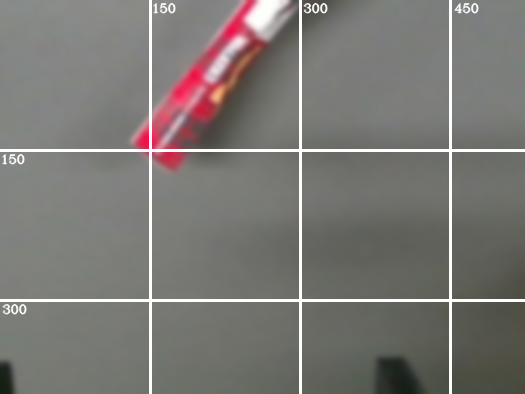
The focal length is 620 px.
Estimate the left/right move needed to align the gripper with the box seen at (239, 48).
Right by 1.6 cm
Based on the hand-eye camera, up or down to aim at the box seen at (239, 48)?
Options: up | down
up
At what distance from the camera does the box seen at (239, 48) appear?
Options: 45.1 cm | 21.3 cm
45.1 cm
